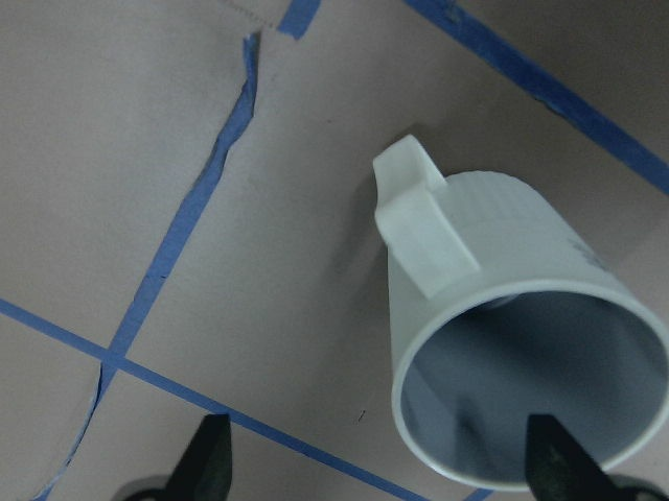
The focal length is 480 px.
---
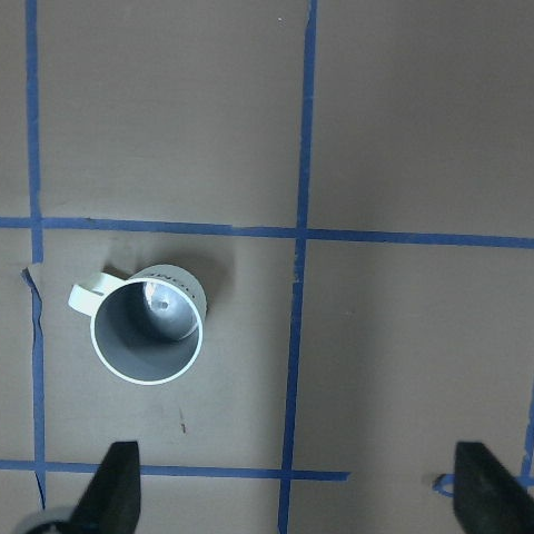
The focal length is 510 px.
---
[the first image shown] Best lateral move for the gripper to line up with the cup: right.
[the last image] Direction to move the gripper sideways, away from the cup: right.
